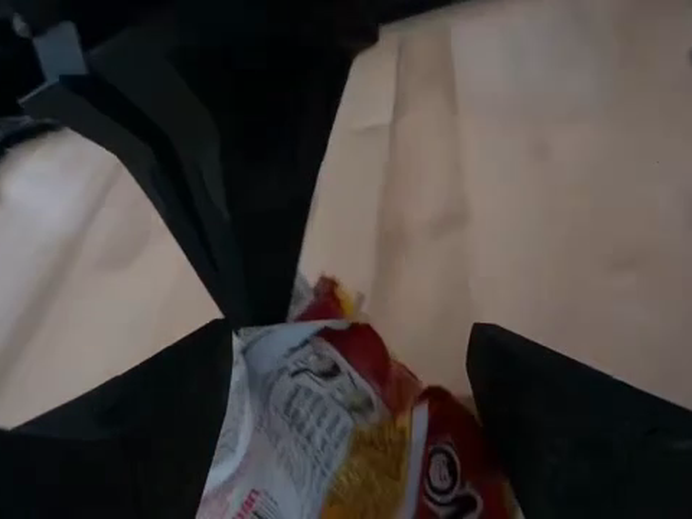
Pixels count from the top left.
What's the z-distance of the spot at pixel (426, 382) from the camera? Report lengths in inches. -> 8.2 in.
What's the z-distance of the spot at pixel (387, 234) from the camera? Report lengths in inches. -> 10.8 in.
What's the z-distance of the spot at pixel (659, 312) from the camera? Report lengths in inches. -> 7.9 in.
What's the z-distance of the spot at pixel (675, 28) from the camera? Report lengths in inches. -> 12.6 in.
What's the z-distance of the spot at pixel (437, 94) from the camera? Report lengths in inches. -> 14.0 in.
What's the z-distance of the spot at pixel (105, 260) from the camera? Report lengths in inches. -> 13.7 in.
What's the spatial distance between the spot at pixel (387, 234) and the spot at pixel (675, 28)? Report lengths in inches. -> 9.5 in.
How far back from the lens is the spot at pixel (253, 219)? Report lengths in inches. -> 4.4 in.
